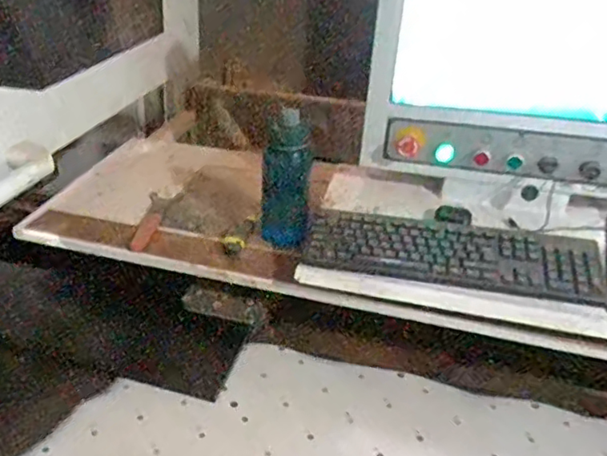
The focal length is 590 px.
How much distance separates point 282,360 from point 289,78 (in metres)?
0.923

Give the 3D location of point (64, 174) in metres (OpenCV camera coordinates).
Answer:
(-0.674, -0.154, 1.592)

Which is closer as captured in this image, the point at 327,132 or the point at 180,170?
the point at 180,170

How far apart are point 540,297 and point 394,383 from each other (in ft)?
0.812

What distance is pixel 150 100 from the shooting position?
5.375 ft

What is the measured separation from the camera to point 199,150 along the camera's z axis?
4.459 ft

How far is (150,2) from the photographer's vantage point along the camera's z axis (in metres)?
1.320

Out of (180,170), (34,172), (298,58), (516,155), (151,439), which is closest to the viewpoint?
(151,439)

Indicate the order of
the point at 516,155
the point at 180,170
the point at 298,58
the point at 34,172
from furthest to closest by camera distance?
1. the point at 298,58
2. the point at 180,170
3. the point at 516,155
4. the point at 34,172

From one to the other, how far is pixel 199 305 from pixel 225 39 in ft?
3.036

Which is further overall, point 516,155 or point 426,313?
point 516,155

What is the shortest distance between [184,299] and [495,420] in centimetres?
54.1

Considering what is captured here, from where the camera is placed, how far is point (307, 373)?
0.943 m

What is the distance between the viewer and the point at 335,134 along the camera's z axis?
1639 mm

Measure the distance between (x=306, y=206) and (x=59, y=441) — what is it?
0.548 meters

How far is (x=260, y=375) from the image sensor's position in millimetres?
935

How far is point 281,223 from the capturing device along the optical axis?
1.035 meters

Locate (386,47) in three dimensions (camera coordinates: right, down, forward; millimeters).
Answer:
(126, -283, 984)

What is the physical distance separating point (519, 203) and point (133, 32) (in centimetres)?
85.4

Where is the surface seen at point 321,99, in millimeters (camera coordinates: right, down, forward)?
(41, -335, 1600)

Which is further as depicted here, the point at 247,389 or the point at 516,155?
the point at 516,155

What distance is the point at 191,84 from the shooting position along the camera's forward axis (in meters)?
1.633

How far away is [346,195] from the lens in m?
1.064
